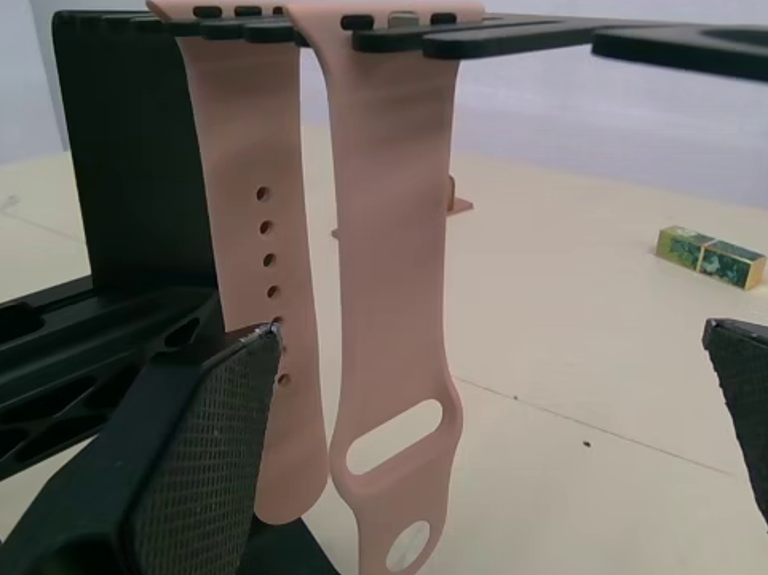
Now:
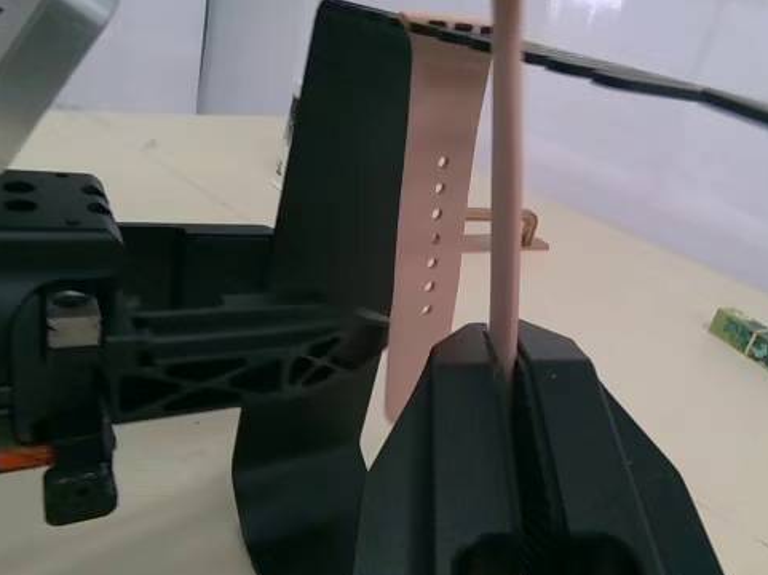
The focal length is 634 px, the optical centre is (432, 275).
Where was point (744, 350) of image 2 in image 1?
[695, 267]
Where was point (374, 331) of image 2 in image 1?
moved
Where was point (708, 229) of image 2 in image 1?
[630, 142]
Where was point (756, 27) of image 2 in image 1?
out of view
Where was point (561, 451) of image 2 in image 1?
on the gripper
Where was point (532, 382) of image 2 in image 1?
on the gripper
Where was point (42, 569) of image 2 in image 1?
out of view
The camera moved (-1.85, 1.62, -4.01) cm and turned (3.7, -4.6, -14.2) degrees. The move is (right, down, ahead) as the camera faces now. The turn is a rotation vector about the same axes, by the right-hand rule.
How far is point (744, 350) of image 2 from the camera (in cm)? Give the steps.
Same point in image 1: (695, 267)
Lens distortion: small
Without the rotation = (695, 267) rotated by (-3.7, 4.6, 14.2) degrees = (746, 382)
Disparity in y = 382 - 350 = 32 px
Pixels from centre = 382 - 275 = 107 px
Depth = (focal length * move down - pixels from centre * move ahead) / disparity = (634 * 1.62 - 107 * (-4.01)) / 32 = (1027.08 - (-429.07)) / 32 = 1456.15 / 32 = 45.5 cm
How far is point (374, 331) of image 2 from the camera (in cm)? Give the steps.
Same point in image 1: it moved, so can't triangulate
Estimated depth ≈ 15.8 cm
